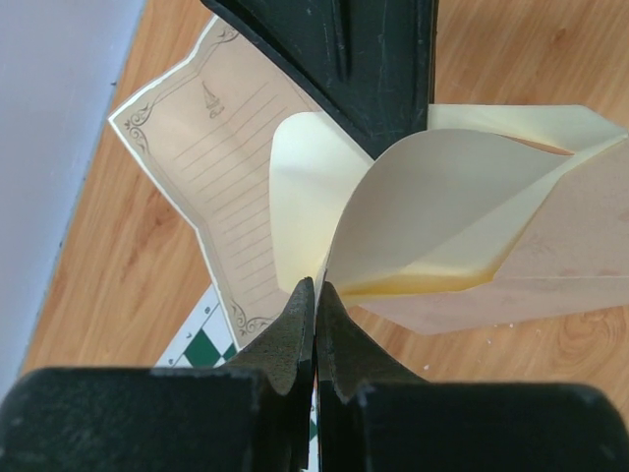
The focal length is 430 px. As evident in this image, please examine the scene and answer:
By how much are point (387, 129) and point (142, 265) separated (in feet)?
1.333

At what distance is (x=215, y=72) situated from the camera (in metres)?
0.355

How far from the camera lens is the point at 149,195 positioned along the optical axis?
471mm

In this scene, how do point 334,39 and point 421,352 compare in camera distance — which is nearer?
point 334,39

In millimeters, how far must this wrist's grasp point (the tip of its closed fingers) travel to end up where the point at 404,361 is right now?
186

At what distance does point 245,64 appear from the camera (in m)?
0.337

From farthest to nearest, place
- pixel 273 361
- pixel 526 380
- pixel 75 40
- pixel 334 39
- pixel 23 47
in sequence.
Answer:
pixel 75 40
pixel 23 47
pixel 526 380
pixel 334 39
pixel 273 361

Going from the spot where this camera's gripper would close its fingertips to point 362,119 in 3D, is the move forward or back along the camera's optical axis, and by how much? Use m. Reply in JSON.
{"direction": "back", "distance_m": 0.022}

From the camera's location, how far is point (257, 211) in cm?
38.6

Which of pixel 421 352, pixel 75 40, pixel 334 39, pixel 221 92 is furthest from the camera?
pixel 75 40

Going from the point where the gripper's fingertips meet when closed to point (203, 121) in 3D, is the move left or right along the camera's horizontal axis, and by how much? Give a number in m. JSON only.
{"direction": "left", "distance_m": 0.098}

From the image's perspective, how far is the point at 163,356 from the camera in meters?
0.440

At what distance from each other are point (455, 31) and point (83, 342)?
520 mm

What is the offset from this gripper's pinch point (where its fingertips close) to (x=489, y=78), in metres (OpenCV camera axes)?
(0.120, -0.128, 0.142)

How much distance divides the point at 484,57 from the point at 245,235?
0.241 meters

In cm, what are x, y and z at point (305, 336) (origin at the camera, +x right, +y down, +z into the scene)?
(-0.2, 2.3, 9.5)

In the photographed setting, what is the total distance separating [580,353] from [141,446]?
0.939 ft

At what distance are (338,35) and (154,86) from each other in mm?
303

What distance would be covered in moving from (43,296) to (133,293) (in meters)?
0.219

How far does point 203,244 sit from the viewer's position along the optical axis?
41.1 centimetres

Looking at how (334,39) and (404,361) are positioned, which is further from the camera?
(404,361)

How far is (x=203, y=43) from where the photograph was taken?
348mm

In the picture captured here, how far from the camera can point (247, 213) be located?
0.392 metres

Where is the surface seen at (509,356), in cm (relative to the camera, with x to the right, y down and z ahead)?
(12.7, 7.8, 27.2)

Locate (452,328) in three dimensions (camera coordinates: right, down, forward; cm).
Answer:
(9.5, 6.4, 29.0)

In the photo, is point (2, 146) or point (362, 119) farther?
point (2, 146)

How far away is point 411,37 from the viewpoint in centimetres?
11.3
